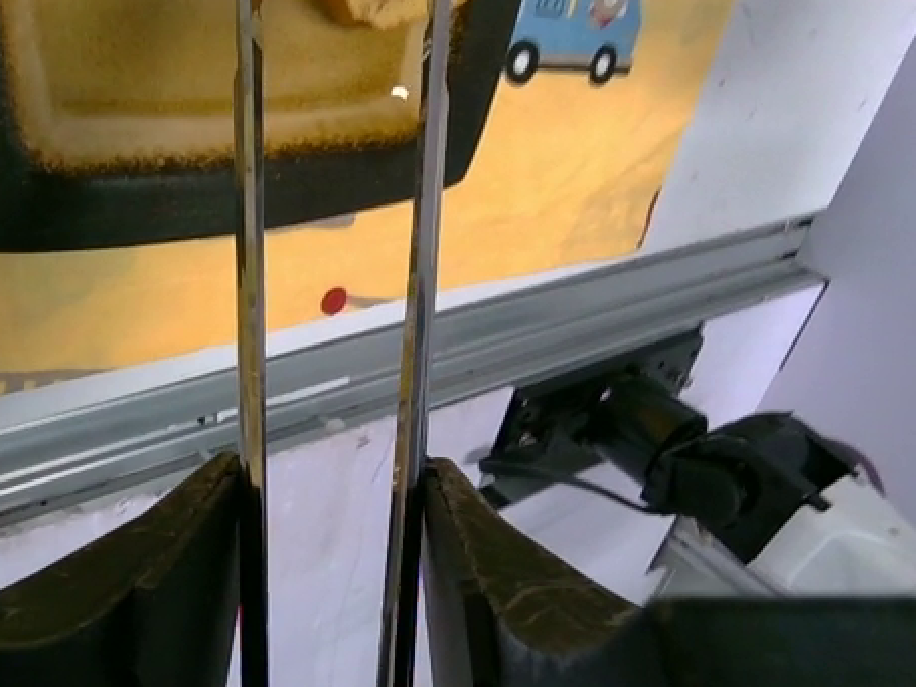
Is the black plate at column 11, row 204 leftwards compared to the claw?
Yep.
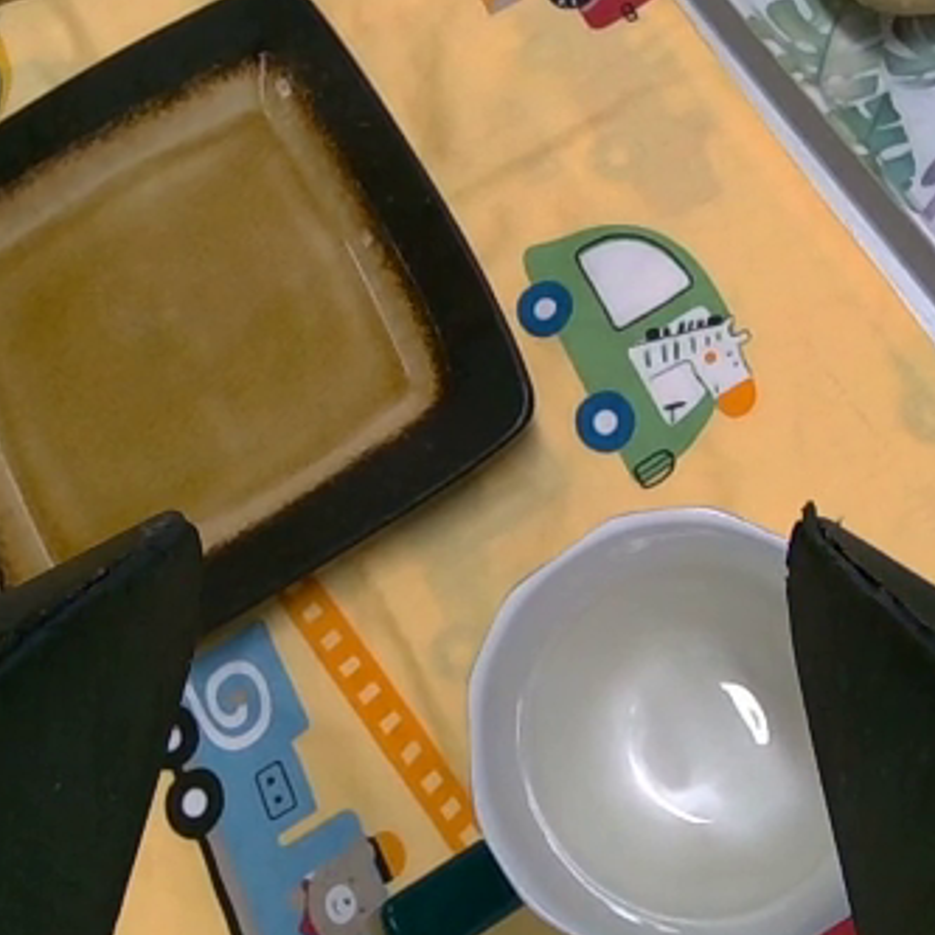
Is the cup at column 641, row 753 leftwards compared to the claw?
Nope.
